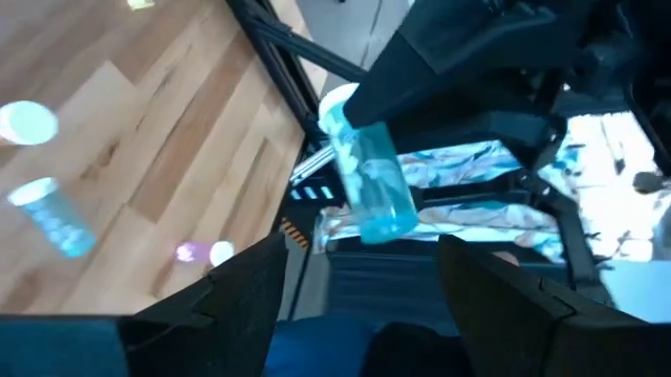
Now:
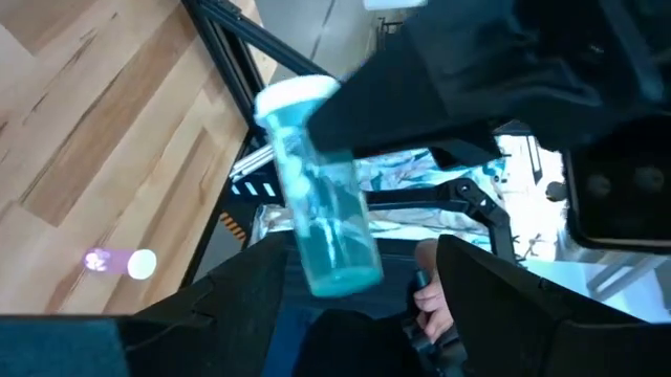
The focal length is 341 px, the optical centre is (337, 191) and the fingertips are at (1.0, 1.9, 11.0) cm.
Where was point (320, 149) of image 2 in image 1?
[360, 125]
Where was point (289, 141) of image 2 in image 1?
[345, 136]
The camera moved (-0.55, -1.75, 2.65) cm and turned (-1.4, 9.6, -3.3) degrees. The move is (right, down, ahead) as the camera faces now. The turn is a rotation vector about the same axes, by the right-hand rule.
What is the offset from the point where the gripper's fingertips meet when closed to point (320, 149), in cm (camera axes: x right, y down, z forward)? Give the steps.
In image 1: (360, 125)
Lens distortion: small
With the camera's turn undone = (360, 125) rotated by (1.4, -9.6, 3.3) degrees = (307, 116)
Disparity in y = 116 - 149 = -33 px
Pixels from centre = 116 - 191 = -75 px
Depth = (focal length * move down - pixels from centre * move ahead) / disparity = (341 * (-1.75) - (-75) * 2.65) / (-33) = (-596.75 - (-198.75)) / (-33) = -398 / (-33) = 12.1 cm
Right of the camera = (x - centre x) * depth / focal length = (320 - 337) * 12.1 / 341 = -0.6 cm
Down from the camera = (y - centre y) * depth / focal length = (149 - 191) * 12.1 / 341 = -1.5 cm
From the fingertips = (right, down, depth) - fingertips = (-0.6, -1.5, 12.1) - (1.0, 1.9, 11.0) = (-1.6, -3.4, 1.1) cm
Between the fingers? no
